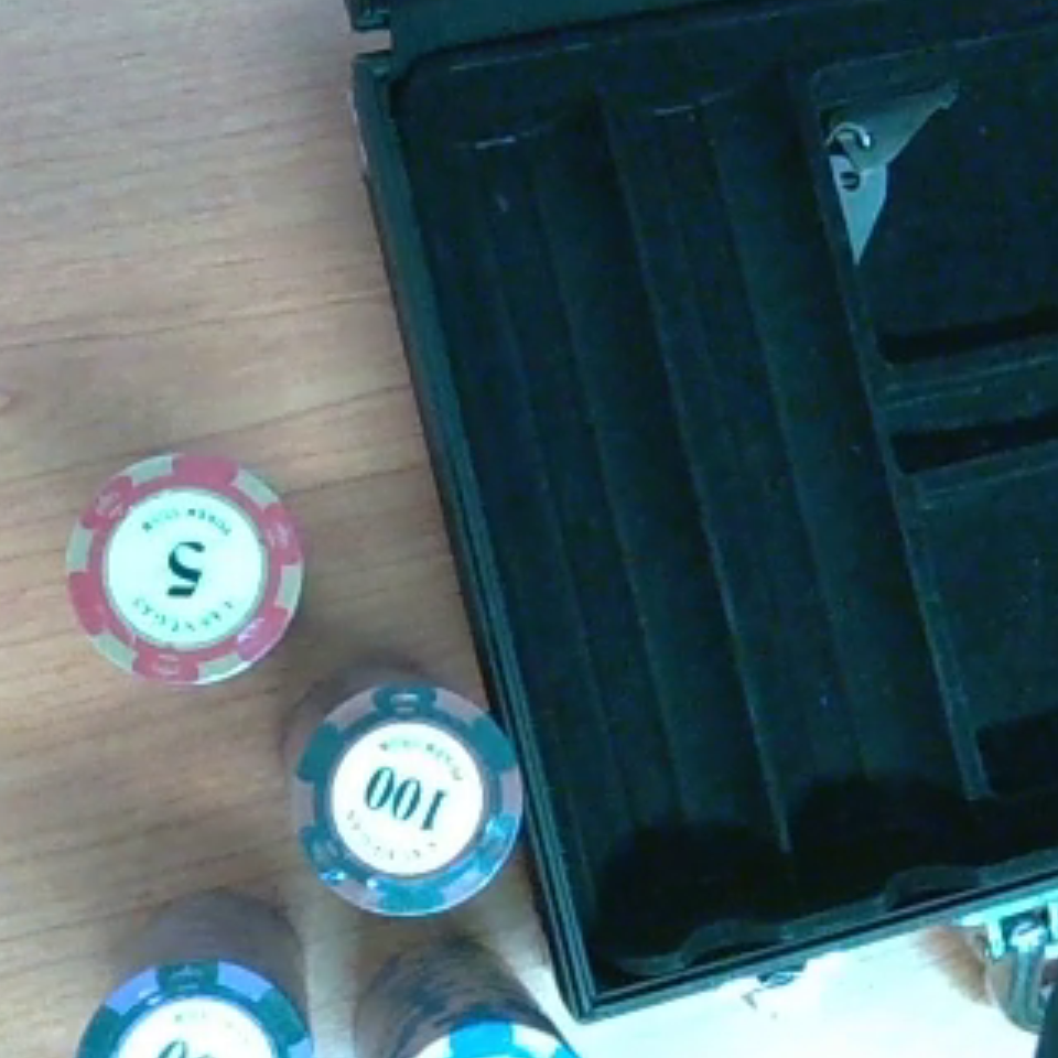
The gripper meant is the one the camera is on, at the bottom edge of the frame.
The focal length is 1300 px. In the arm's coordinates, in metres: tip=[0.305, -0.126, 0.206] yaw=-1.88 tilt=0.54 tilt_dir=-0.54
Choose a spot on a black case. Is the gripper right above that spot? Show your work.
Black case: pixel (1003, 553)
Going straight down, the gripper lands at: (345, 827)
Gap right in the image: about 0.158 m
Gap up in the image: about 0.054 m
Image right, in the arm's axes = (cos(yaw), sin(yaw)) = (cos(-1.88), sin(-1.88)) = (-0.304, -0.953)
Image up, in the arm's axes = (-sin(yaw), cos(yaw)) = (0.953, -0.304)
Move = gap right * image right + gap up * image up = 0.158 * (-0.304, -0.953) + 0.054 * (0.953, -0.304) = (0.003, -0.167) m
Target = tip + move = (0.305, -0.126) + (0.003, -0.167) = (0.308, -0.293) m
Distance to move = sqrt(0.003^2 + (-0.167)^2) = 0.167 m
Lined up (within 0.02 m)? 0.167 >= 0.02, so no
